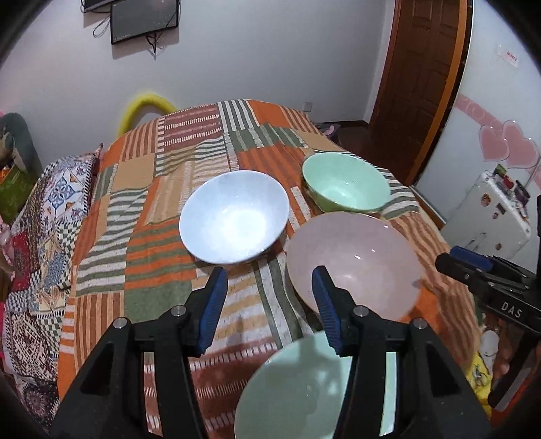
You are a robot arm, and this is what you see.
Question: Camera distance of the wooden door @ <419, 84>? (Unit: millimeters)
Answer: 1202 millimeters.

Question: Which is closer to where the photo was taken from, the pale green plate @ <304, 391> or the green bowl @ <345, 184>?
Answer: The pale green plate.

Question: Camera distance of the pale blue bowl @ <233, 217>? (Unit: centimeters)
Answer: 30.1 centimeters.

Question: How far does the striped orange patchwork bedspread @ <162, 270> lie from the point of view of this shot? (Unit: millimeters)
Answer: 250 millimeters.

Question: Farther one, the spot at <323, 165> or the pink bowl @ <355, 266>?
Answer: The spot at <323, 165>.

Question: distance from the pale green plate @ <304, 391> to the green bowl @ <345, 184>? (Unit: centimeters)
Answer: 32.1 centimeters.

